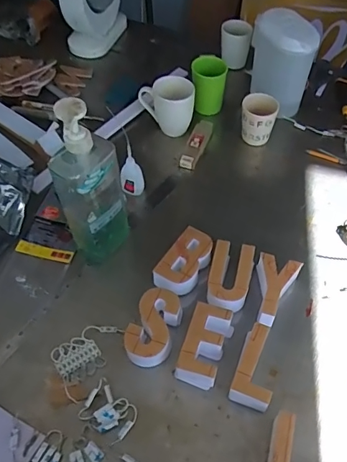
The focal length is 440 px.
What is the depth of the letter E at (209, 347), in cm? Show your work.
Edge pixels: (217, 306), (191, 385)
Actual size ≈ 12.3 cm
Apparent size = √((217 - 191)² + (385 - 306)²) = 83 px
Depth = focal length · actual size / apparent size = 440 · 12.3 / 83 = 65.2 cm
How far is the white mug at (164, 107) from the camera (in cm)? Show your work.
Edge pixels: (170, 74), (170, 137)
Actual size ≈ 12.9 cm
Apparent size = 137 - 74 = 63 px
Depth = focal length · actual size / apparent size = 440 · 12.9 / 63 = 90.1 cm
